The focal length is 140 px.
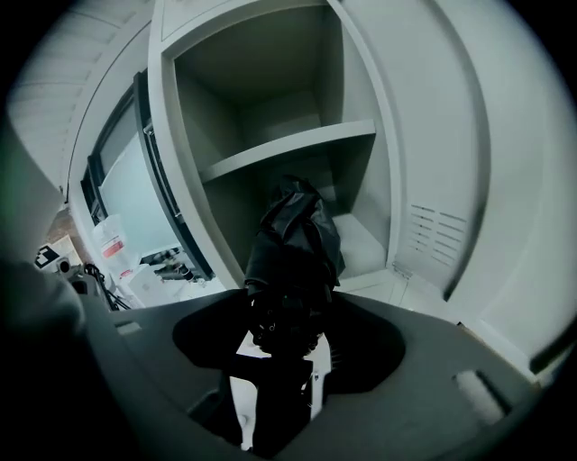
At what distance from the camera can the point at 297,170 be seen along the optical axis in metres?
0.504

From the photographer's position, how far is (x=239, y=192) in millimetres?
328

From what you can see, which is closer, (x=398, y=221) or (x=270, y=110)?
(x=398, y=221)

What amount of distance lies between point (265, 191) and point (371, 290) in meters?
0.488

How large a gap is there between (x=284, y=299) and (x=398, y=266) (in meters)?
0.182

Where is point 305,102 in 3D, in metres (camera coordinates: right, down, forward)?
(0.058, -0.462, 0.402)

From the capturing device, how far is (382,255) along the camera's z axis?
0.200 meters

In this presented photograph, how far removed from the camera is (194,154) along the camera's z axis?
18.8cm

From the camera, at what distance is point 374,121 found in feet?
0.467

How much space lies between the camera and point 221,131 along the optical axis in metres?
0.289

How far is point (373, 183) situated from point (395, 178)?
8.3 cm

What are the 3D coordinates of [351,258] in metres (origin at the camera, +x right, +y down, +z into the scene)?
(0.107, 0.057, 0.221)

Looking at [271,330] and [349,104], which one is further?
[349,104]

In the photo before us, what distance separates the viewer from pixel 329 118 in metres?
0.325

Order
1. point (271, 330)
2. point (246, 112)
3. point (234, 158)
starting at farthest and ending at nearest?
point (246, 112) → point (234, 158) → point (271, 330)

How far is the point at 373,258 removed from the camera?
201mm

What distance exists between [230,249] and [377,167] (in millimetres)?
266
